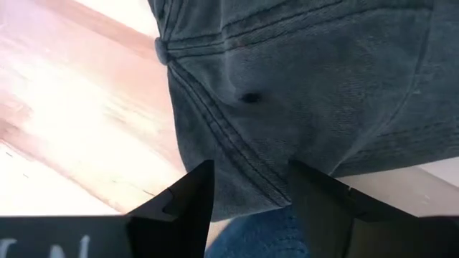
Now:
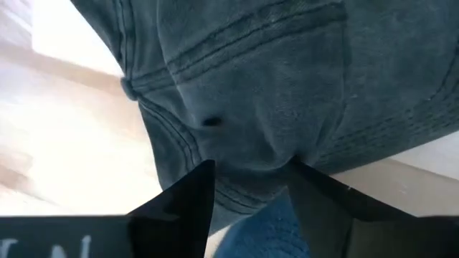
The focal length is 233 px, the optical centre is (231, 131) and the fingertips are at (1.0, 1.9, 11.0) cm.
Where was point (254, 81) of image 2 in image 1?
[322, 56]
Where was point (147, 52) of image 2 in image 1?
[194, 14]
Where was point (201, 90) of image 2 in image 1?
[260, 59]
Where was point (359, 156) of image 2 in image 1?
[391, 159]
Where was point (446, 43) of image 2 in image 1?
out of view
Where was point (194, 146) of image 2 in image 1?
[225, 122]
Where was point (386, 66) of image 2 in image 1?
[455, 66]
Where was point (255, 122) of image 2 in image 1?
[304, 103]
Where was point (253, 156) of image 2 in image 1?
[297, 139]
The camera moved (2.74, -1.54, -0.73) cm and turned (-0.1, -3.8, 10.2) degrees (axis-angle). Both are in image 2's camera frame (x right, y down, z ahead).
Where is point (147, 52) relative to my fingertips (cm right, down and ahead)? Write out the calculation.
Same point in image 1: (194, 14)
Lens distortion: small
Without the rotation = (194, 14) rotated by (0.1, 3.8, -10.2) degrees = (190, 22)
Shift in x = 190 - 147 = 43 px
Pixels from centre = 190 - 231 = -41 px
Depth = (focal length × move right - pixels from centre × move ahead) / shift = (233 × 2.74 - (-41) × (-0.73)) / 43 = (638.42 - 29.93) / 43 = 608.49 / 43 = 14.2 cm
Right of the camera = (x - centre x) × depth / focal length = (147 - 231) × 14.2 / 233 = -5.1 cm
Down from the camera = (y - centre y) × depth / focal length = (52 - 131) × 14.2 / 233 = -4.8 cm
From the fingertips = (right, down, depth) - fingertips = (-5.1, -4.8, 14.2) - (1.0, 1.9, 11.0) = (-6.1, -6.7, 3.2) cm
If I closed now, would that point be between the fingertips? no
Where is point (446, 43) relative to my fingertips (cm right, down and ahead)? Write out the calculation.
Same point in image 1: out of view, so can't triangulate
Depth ≈ 9.5 cm
Right of the camera = (x - centre x) × depth / focal length = (446 - 231) × 9.5 / 233 = 8.8 cm
Down from the camera = (y - centre y) × depth / focal length = (43 - 131) × 9.5 / 233 = -3.6 cm
From the fingertips = (right, down, depth) - fingertips = (8.8, -3.6, 9.5) - (1.0, 1.9, 11.0) = (7.8, -5.5, -1.5) cm
If I closed now, would that point be between the fingertips? no
